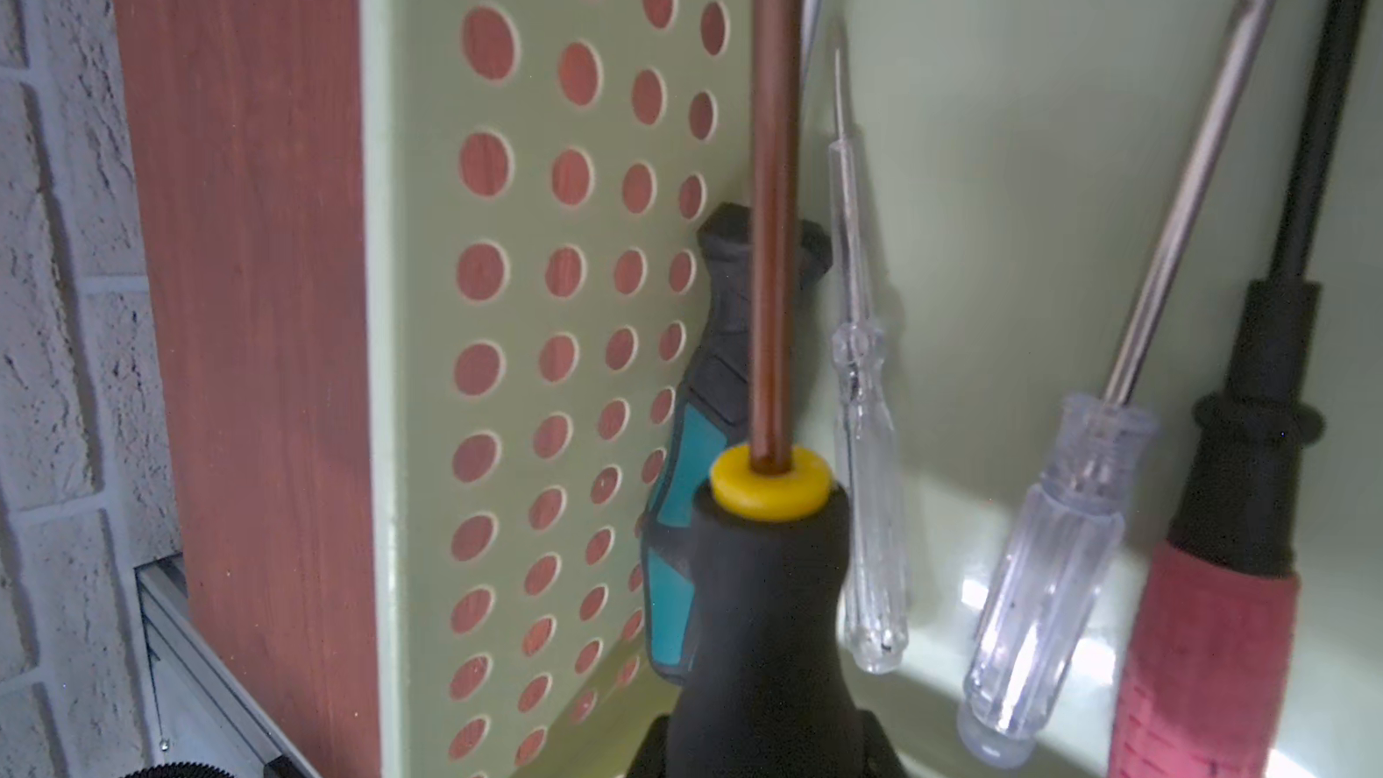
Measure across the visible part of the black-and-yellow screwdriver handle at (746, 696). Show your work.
Actual size ≈ 2.0 cm
Opposite edges: (679, 698), (849, 695)
Size in pixels = sqrt((849 - 679)^2 + (698 - 695)^2) = 170 px
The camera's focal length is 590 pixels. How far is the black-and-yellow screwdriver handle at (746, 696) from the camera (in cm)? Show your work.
Distance = focal length * actual size / size in pixels = 590 * 2.0 / 170 = 6.9 cm
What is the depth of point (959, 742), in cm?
13.6
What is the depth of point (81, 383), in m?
0.401
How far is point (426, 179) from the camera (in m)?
0.083
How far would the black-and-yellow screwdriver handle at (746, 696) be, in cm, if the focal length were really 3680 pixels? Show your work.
Distance = focal length * actual size / size in pixels = 3680 * 2.0 / 170 = 43.3 cm
